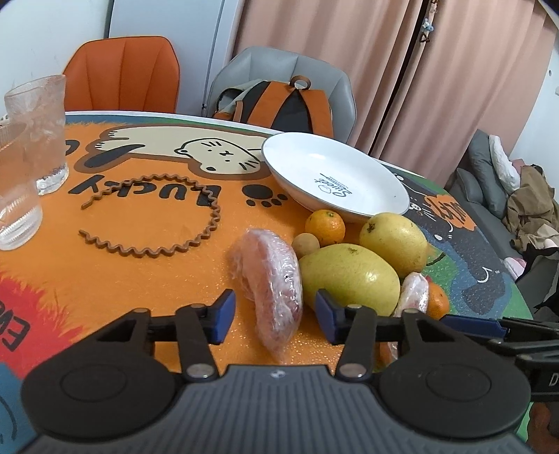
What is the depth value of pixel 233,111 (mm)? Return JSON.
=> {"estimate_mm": 672}
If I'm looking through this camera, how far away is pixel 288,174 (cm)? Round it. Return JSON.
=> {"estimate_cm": 33}
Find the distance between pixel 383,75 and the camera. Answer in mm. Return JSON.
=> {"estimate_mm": 1273}
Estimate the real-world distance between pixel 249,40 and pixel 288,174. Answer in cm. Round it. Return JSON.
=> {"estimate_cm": 130}
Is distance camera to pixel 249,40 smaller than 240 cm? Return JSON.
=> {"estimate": true}
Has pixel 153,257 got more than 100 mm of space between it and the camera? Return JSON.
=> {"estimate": true}
